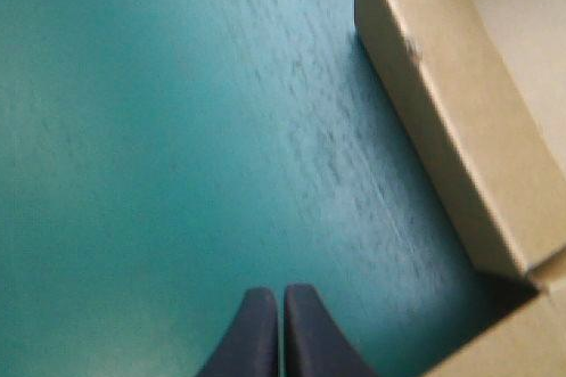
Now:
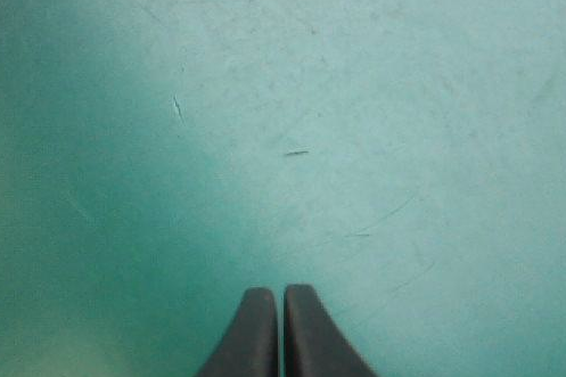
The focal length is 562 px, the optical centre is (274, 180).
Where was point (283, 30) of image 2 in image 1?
out of view
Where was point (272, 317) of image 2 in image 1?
on the gripper
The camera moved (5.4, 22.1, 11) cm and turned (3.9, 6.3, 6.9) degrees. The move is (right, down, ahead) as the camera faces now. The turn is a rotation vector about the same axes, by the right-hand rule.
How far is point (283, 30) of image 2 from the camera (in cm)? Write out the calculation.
In image 1: out of view, so can't triangulate
Estimated depth ≈ 21.7 cm
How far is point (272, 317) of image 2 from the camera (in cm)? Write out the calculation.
In image 1: it moves with the camera, so can't triangulate
Estimated depth ≈ 10.1 cm
